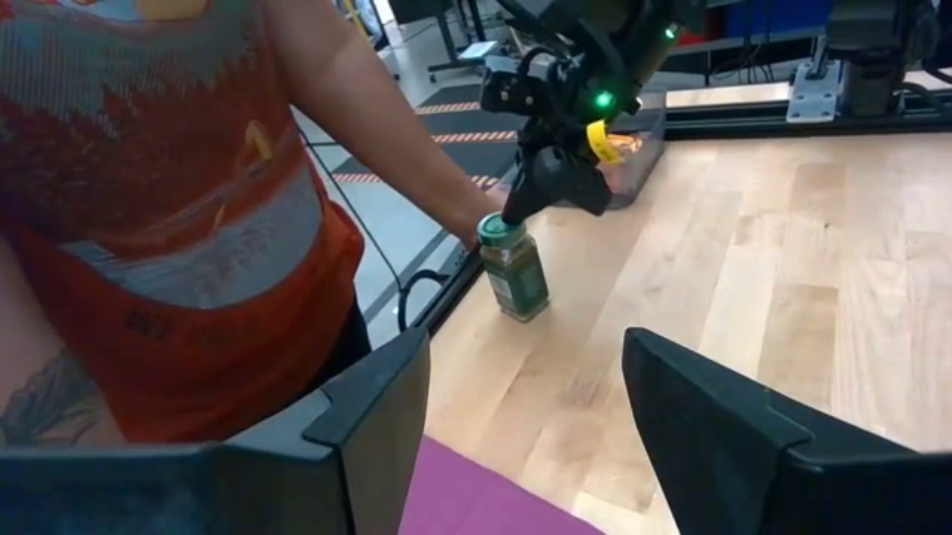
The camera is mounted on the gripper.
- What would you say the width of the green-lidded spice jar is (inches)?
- For the green-lidded spice jar, the width is 2.2 inches.
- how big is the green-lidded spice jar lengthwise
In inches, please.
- Based on the photo, the length of the green-lidded spice jar is estimated at 4.5 inches.
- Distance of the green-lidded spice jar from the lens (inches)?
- The depth of the green-lidded spice jar is 18.6 inches.
